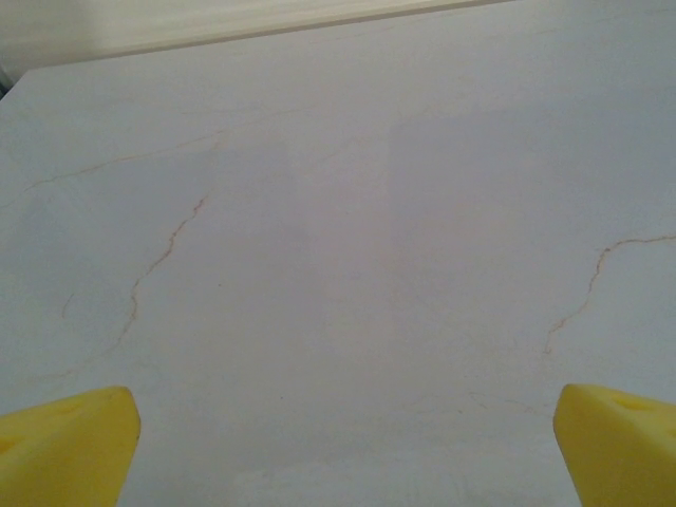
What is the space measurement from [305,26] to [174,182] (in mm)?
233

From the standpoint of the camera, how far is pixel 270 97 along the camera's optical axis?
31.0 cm

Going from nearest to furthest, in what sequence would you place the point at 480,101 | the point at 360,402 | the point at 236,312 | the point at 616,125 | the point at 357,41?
the point at 360,402
the point at 236,312
the point at 616,125
the point at 480,101
the point at 357,41

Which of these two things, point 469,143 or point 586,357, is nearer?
point 586,357

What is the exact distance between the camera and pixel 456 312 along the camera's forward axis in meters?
0.18

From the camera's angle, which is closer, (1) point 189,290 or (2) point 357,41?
(1) point 189,290

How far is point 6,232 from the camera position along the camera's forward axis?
0.796 ft

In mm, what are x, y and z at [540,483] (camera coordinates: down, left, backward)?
(74, -65, -132)

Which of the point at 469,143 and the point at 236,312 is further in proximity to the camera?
the point at 469,143

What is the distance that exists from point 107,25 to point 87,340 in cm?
33.6

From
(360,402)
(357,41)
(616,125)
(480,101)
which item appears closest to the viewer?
(360,402)

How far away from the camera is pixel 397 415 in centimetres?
15.1

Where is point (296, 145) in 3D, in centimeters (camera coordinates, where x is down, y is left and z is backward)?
(-6.9, 2.7, -26.7)

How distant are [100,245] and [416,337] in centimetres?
17.7

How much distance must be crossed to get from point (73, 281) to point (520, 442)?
8.53 inches

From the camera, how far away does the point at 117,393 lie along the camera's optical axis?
0.292 feet

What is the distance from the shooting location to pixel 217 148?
10.81 inches

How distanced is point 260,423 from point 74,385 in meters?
0.09

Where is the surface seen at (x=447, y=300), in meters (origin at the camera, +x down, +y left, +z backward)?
(0.021, -0.047, -0.181)

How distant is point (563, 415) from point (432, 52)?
1.007 feet

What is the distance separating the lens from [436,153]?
246 mm

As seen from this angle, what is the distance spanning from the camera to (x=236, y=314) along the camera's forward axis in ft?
0.62

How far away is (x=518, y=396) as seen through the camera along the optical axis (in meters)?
0.15
